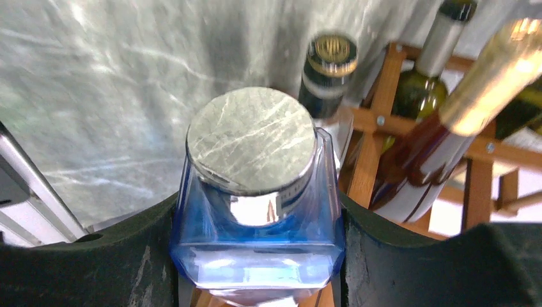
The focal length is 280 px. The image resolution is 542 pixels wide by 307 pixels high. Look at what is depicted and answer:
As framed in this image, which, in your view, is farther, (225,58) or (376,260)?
(225,58)

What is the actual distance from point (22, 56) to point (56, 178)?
0.14 m

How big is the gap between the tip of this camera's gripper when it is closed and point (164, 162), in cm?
20.2

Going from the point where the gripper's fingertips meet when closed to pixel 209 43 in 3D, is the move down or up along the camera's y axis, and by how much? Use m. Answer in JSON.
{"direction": "up", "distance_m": 0.098}

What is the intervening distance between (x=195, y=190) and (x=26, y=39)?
135 millimetres

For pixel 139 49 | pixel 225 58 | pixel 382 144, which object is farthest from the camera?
pixel 382 144

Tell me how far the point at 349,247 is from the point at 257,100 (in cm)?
6.0

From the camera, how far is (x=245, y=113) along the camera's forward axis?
9.2 cm

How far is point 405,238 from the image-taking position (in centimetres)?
7.2

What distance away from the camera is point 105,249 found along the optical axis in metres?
0.06

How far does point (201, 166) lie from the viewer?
0.08 m

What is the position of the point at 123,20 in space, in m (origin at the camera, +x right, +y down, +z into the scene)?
(-0.089, -0.076, 0.160)

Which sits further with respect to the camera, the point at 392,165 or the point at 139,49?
the point at 392,165

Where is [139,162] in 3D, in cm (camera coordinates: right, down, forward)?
(-14.3, 1.0, 28.8)

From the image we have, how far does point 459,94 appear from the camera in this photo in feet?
0.55

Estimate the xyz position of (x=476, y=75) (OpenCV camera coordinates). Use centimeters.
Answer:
(11.2, -4.3, 15.3)

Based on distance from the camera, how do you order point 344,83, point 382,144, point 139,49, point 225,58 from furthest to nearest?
point 382,144 > point 225,58 > point 139,49 > point 344,83

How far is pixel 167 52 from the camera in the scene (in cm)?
19.3

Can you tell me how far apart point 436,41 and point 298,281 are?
262mm

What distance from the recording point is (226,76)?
0.790 ft

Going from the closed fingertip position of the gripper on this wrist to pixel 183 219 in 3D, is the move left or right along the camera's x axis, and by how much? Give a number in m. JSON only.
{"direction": "left", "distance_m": 0.026}

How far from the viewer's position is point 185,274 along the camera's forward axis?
0.322 feet

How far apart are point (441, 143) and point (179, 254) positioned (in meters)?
0.18

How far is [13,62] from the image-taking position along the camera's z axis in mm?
152

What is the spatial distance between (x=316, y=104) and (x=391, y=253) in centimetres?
12.2

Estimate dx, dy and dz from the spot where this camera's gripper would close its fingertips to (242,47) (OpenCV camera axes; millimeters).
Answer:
(-21, -102, 72)

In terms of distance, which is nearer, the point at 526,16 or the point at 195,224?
the point at 195,224
